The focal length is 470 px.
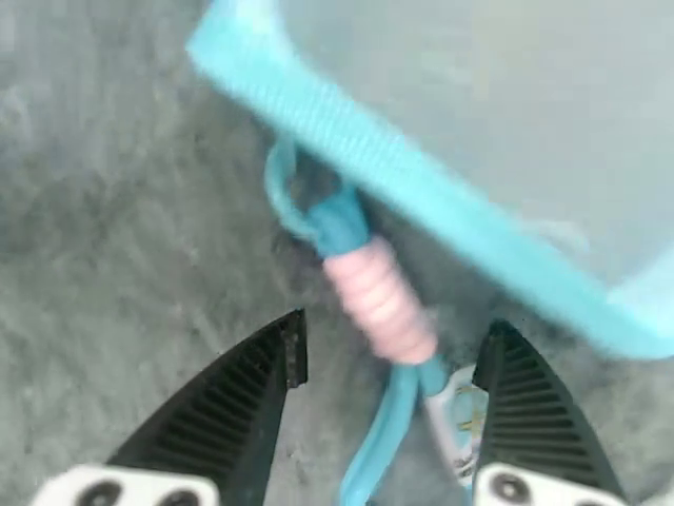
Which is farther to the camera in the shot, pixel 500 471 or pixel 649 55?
pixel 649 55

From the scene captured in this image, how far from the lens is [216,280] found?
0.121 metres

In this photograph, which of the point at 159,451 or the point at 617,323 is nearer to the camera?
the point at 159,451

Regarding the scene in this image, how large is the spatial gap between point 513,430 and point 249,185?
7.7 cm

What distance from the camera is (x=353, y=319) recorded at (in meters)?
0.126

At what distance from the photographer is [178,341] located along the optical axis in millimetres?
126

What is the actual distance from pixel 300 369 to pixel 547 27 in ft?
0.314

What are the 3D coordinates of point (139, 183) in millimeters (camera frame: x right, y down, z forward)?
(-49, -16, 112)

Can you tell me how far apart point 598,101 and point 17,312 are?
15.1 centimetres

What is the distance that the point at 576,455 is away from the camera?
3.26 inches

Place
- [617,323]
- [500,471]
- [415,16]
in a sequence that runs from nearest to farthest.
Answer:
[500,471] < [415,16] < [617,323]

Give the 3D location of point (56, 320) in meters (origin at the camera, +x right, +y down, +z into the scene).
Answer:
(-0.075, 0.017, 0.123)

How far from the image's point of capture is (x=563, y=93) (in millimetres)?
108

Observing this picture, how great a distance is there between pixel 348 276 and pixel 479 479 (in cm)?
5.2

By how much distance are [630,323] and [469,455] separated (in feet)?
0.193

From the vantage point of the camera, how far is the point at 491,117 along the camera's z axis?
0.109 metres

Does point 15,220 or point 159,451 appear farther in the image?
point 15,220

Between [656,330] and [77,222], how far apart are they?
15.0 centimetres

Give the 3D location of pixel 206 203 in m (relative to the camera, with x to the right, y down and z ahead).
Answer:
(-0.034, -0.012, 0.114)

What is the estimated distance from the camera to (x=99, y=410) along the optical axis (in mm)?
133

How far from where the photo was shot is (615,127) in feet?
0.366

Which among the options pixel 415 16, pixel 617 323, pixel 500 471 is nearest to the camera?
pixel 500 471

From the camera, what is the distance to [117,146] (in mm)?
108
